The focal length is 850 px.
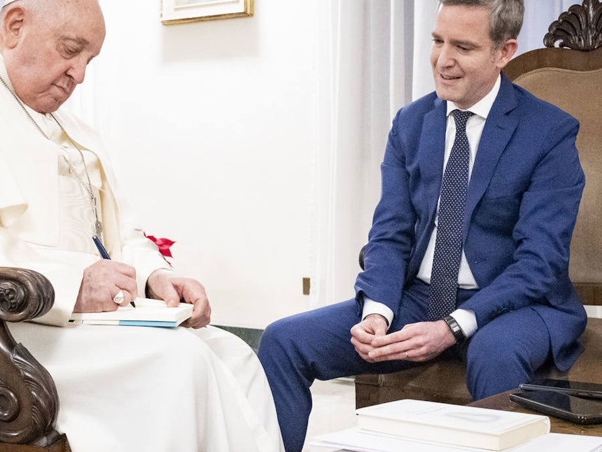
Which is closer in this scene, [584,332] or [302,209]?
[584,332]

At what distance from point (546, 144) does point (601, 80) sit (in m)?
0.72

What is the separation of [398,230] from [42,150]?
3.79 feet

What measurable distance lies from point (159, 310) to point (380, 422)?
746 millimetres

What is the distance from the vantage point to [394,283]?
2.66m

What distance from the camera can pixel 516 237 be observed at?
8.57 ft

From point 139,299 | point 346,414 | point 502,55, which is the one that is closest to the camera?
point 139,299

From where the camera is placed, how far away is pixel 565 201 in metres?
2.61

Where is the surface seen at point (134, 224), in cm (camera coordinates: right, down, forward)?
(-53, -1, 269)

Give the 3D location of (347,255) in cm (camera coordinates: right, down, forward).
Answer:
(25, 16, 454)

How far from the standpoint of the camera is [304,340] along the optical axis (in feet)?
8.61

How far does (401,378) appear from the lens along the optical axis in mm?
2516

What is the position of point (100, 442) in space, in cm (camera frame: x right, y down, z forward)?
(-42, 46, 179)

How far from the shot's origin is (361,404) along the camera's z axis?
2588 mm

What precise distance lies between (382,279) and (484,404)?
0.85 metres

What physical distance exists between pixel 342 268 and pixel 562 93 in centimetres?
167

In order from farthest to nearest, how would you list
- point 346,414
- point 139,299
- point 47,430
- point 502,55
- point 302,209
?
point 302,209
point 346,414
point 502,55
point 139,299
point 47,430

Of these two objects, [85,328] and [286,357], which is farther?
[286,357]

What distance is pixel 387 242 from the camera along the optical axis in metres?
2.78

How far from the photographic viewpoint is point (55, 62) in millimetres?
2322

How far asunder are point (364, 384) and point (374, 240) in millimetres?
483

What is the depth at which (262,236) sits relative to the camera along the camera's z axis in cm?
507

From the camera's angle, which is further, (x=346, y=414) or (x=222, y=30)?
(x=222, y=30)
